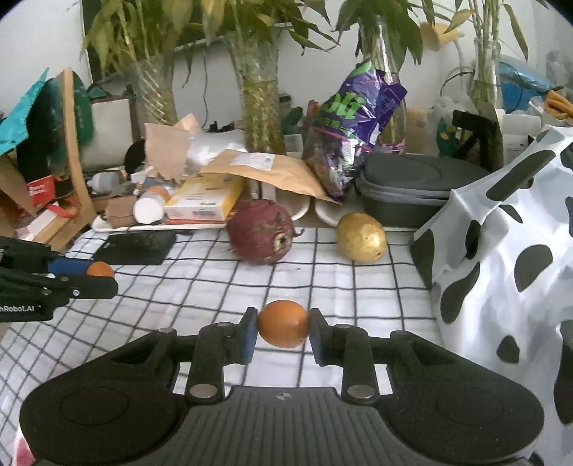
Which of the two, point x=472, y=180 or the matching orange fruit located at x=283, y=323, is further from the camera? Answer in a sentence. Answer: Point x=472, y=180 is deeper.
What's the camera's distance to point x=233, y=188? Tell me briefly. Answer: Around 42.1 cm.
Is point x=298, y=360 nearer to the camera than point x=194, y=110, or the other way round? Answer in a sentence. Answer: It's point x=298, y=360.
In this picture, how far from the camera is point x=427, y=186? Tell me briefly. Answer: 28.0 cm, roughly.
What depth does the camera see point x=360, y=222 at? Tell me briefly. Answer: About 28.8 cm from the camera.
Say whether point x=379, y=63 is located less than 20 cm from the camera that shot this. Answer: Nope.
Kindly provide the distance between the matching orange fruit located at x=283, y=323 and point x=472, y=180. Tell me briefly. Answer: Approximately 31.1 cm.
